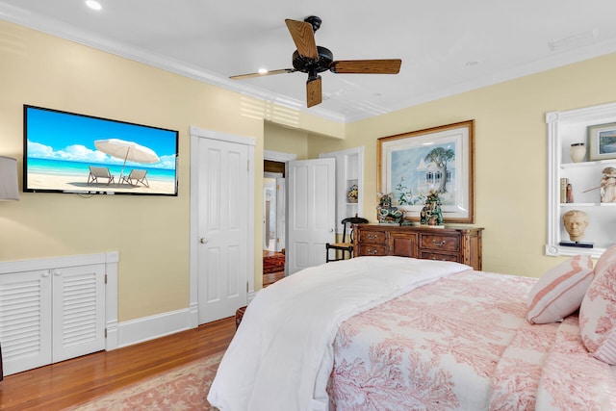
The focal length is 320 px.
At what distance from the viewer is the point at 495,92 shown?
3453 millimetres

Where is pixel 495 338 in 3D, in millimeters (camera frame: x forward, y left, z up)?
(1226, -720, -511)

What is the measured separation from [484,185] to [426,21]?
6.24 feet

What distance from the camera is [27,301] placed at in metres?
2.41

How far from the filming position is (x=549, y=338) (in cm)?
117

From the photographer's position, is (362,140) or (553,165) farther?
(362,140)

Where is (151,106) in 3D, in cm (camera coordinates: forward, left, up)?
(306, 150, 95)

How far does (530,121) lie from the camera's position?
126 inches

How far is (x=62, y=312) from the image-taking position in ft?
8.39

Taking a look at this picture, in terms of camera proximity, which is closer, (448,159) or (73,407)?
(73,407)

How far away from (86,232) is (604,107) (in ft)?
15.2

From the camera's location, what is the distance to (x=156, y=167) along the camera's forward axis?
306 cm

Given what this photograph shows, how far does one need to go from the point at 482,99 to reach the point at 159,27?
10.9ft

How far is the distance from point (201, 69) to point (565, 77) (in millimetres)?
3568

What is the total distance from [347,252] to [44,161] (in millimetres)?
3837

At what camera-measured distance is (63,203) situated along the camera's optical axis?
8.48 ft

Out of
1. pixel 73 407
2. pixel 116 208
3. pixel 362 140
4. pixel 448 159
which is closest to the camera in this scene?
pixel 73 407

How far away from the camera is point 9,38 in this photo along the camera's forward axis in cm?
236

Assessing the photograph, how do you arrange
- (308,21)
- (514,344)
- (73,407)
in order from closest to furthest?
(514,344) < (73,407) < (308,21)

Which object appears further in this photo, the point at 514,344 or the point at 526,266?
the point at 526,266

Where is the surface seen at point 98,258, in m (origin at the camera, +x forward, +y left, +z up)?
(2.74, 1.80, -0.46)

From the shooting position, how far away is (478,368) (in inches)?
40.1

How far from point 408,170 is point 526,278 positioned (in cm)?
227
